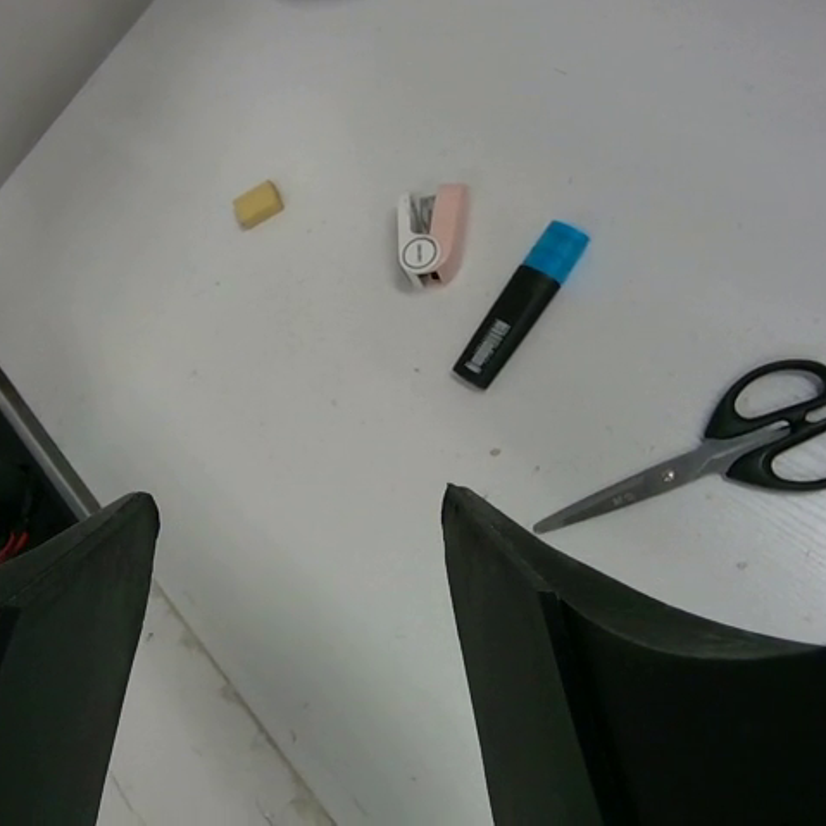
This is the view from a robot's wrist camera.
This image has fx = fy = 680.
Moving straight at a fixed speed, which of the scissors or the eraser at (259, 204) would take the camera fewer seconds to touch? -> the scissors
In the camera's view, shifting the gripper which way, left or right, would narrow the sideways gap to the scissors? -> right
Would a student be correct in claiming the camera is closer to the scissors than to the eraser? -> yes
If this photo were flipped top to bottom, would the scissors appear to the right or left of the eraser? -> right
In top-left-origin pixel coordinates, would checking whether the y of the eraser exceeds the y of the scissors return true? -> no
